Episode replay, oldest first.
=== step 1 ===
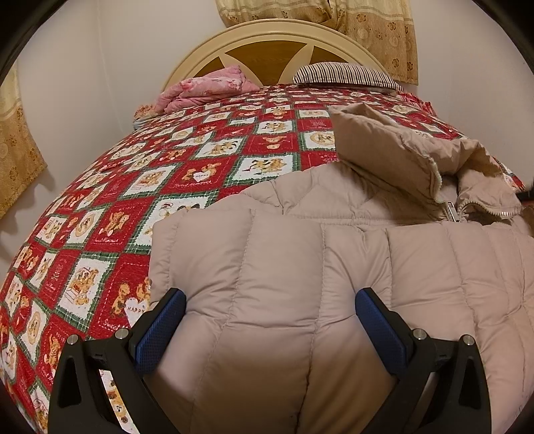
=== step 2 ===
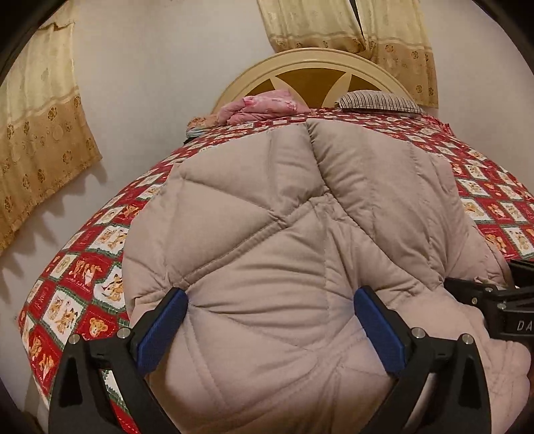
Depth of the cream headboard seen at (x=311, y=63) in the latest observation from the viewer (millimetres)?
1160 mm
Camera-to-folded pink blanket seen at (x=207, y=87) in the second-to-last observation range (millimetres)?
844 mm
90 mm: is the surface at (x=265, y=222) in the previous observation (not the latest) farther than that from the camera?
yes
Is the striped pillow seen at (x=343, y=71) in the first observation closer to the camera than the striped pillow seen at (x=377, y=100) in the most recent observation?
yes
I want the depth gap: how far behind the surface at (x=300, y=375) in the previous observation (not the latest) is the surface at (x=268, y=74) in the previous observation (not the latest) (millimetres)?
1039 mm
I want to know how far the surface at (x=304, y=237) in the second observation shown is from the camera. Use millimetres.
110 mm
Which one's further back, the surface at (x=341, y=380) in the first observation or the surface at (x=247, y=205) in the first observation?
the surface at (x=247, y=205) in the first observation
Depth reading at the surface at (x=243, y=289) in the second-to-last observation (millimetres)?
99 mm
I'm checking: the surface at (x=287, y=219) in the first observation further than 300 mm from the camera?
no
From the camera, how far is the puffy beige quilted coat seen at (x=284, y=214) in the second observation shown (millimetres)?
113 mm
